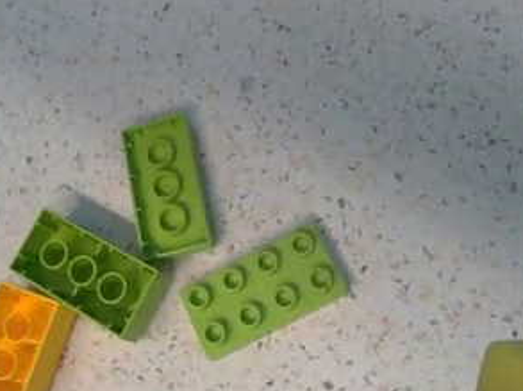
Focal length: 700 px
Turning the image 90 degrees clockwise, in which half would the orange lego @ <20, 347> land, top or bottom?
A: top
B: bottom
A
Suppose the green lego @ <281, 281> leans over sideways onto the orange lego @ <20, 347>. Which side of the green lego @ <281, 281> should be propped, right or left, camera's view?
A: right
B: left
B
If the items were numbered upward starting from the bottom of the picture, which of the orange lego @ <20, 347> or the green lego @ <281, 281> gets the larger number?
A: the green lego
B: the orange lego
A
